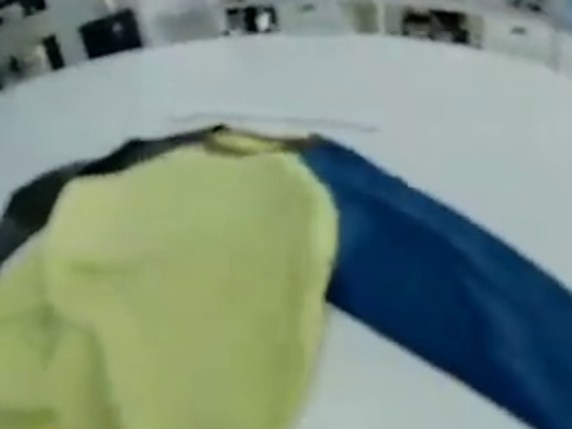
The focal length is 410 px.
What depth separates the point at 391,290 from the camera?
0.777 feet

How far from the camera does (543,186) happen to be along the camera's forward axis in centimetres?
32.7

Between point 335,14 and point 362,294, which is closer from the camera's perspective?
point 362,294

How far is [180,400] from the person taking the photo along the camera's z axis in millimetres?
186

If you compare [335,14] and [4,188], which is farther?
[335,14]

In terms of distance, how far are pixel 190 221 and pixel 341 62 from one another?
20.14 inches

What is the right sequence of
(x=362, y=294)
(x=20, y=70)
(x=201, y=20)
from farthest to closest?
(x=20, y=70) > (x=201, y=20) > (x=362, y=294)

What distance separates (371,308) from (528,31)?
2.281m

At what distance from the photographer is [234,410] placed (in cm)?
18.0

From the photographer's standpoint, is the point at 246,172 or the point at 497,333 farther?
the point at 246,172

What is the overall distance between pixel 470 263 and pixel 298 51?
69.3cm

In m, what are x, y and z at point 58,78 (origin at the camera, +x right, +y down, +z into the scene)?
(-0.768, -0.528, 1.218)

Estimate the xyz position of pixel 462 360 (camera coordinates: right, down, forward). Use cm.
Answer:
(9.5, 7.3, 19.1)

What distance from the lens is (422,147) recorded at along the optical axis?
398mm

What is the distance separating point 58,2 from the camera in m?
2.547

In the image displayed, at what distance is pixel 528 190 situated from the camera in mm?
323

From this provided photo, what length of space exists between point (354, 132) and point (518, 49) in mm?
2038

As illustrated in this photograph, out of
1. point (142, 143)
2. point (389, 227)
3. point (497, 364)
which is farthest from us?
point (142, 143)

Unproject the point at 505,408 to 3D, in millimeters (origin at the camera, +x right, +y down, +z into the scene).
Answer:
(112, 89, 164)

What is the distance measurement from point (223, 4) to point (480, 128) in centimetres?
249.1

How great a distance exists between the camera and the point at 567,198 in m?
0.311

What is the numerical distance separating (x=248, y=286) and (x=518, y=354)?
167 millimetres

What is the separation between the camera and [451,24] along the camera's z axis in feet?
13.843
